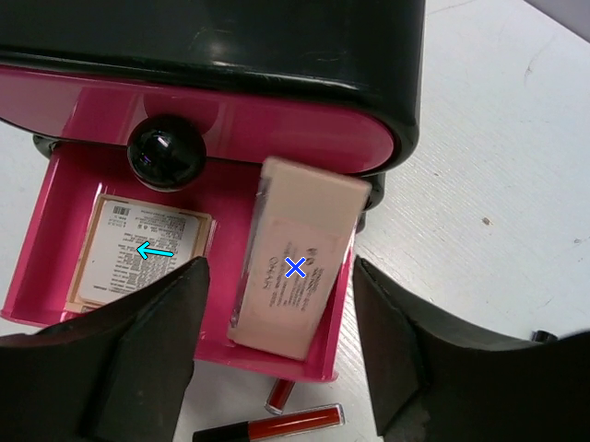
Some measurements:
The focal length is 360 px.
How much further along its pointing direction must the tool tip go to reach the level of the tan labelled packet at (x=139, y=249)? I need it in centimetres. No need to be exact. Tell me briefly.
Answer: Around 4 centimetres forward.
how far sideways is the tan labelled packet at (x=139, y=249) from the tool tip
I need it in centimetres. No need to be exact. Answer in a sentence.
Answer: It comes to 8 centimetres to the left.
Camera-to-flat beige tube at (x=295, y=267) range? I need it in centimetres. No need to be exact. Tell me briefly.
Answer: 17 centimetres, roughly.
